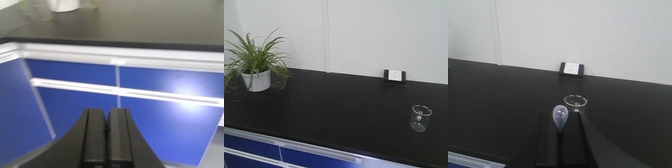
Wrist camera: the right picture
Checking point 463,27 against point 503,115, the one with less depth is point 503,115.
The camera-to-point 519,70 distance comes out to 109.6 centimetres.
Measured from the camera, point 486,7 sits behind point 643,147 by 55.4 centimetres.
